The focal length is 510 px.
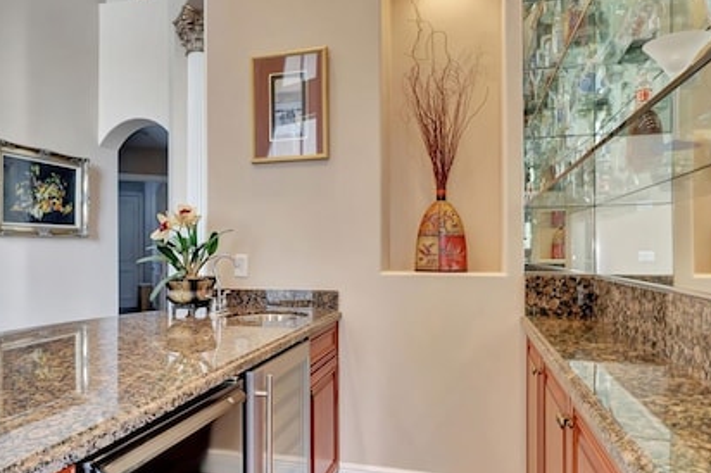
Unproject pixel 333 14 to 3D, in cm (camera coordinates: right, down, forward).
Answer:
(-12, -115, 259)

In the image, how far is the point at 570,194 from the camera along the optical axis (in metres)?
2.41

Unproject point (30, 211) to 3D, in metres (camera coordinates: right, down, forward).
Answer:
(-2.83, -0.22, 4.24)

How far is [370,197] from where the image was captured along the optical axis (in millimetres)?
2541

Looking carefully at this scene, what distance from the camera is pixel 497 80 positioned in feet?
9.11

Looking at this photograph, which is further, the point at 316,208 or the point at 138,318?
the point at 316,208

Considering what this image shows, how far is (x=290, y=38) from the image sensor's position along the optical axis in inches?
104

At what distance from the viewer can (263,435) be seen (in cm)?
156

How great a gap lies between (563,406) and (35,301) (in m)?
4.37

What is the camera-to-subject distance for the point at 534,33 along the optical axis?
2384 millimetres

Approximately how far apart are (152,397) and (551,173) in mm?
1936

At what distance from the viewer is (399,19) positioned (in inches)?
114

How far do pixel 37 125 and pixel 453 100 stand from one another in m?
3.69

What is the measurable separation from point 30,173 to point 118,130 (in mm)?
1011

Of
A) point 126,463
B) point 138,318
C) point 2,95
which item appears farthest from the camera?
point 2,95

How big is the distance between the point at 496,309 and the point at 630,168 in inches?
36.8

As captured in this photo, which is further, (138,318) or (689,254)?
(138,318)

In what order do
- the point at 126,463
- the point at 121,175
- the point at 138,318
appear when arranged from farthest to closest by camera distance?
the point at 121,175, the point at 138,318, the point at 126,463

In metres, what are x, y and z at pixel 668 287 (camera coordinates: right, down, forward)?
(0.92, 0.15, 1.58)

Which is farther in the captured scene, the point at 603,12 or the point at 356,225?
the point at 356,225

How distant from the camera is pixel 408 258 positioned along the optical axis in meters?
2.92

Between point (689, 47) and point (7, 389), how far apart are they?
164cm

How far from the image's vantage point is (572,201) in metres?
2.44
